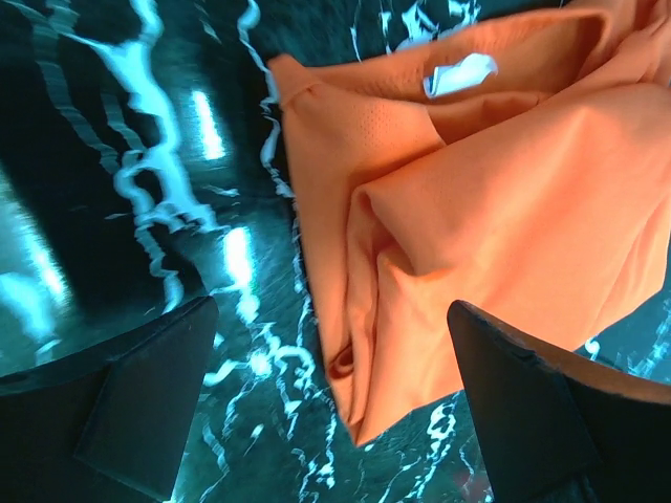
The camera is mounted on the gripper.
Measured from the fingertips, the orange cloth at x=511, y=194 is 76 mm away.
